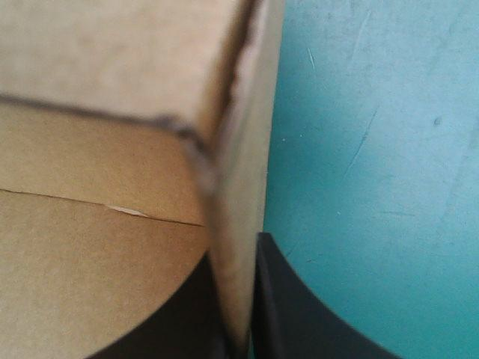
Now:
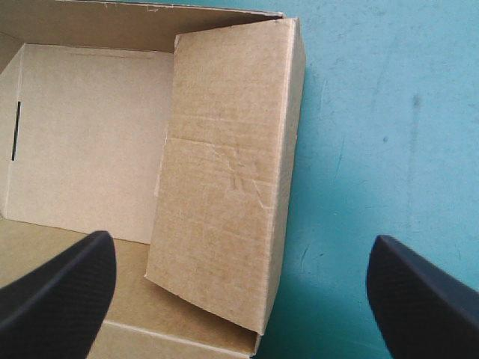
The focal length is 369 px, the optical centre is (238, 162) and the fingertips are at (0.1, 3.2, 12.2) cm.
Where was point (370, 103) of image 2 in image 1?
[430, 62]
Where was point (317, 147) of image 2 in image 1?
[334, 116]
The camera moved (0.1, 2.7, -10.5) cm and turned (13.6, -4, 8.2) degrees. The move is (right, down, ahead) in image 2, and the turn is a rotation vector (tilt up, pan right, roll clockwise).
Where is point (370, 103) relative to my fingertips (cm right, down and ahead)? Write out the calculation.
In image 1: (430, 62)
Lens distortion: small
Without the rotation = (430, 62) rotated by (-13.6, 4, -8.2) degrees = (444, 122)
Parallax in x = 444 − 370 = 74 px
Pixels from centre = 444 − 238 = 206 px
Depth = (focal length × move right − pixels from centre × move ahead) ÷ parallax = (369 × 0.1 − 206 × (-10.5)) ÷ 74 = (36.9 − (-2163)) ÷ 74 = 2199.9 ÷ 74 = 29.7 cm
Right of the camera = (x − centre x) × depth ÷ focal length = (370 − 238) × 29.7 ÷ 369 = 10.6 cm
Down from the camera = (y − centre y) × depth ÷ focal length = (103 − 162) × 29.7 ÷ 369 = -4.7 cm
From the fingertips = (right, down, depth) − fingertips = (10.6, -4.7, 29.7) − (0.1, 3.2, 12.2) = (10.5, -7.9, 17.5) cm
Between the fingers? no
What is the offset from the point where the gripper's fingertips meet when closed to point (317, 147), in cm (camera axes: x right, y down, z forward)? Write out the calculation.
In image 1: (334, 116)
Lens distortion: small
Without the rotation = (334, 116) rotated by (-13.6, 4, -8.2) degrees = (360, 188)
Parallax in x = 360 − 317 = 43 px
Pixels from centre = 360 − 238 = 122 px
Depth = (focal length × move right − pixels from centre × move ahead) ÷ parallax = (369 × 0.1 − 122 × (-10.5)) ÷ 43 = (36.9 − (-1281)) ÷ 43 = 1317.9 ÷ 43 = 30.6 cm
Right of the camera = (x − centre x) × depth ÷ focal length = (317 − 238) × 30.6 ÷ 369 = 6.6 cm
Down from the camera = (y − centre y) × depth ÷ focal length = (147 − 162) × 30.6 ÷ 369 = -1.2 cm
From the fingertips = (right, down, depth) − fingertips = (6.6, -1.2, 30.6) − (0.1, 3.2, 12.2) = (6.5, -4.4, 18.4) cm
Between the fingers? no
